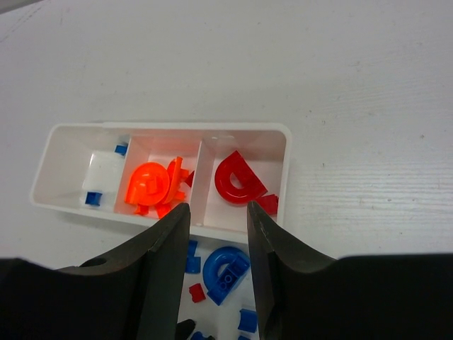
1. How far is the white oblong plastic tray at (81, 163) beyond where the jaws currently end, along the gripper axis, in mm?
Depth-wise, along the approach, the white oblong plastic tray at (81, 163) lies in front of the fingers by 160 millimetres.
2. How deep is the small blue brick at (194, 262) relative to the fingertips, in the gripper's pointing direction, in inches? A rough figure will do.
Along where the gripper points, the separation between its tips and the small blue brick at (194, 262) is 1 inch.
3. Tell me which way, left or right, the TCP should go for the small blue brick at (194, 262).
Aligning the TCP with the small blue brick at (194, 262) requires a shift to the left.
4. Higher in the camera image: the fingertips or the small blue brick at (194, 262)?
The fingertips are higher in the camera image.
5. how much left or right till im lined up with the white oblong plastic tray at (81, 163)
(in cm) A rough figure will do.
Centering the tool tip on the white oblong plastic tray at (81, 163) calls for a sideways translation of 18 centimetres to the left.
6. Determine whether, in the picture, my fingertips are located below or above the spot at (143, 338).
The fingertips appear above the spot at (143, 338) in the picture.
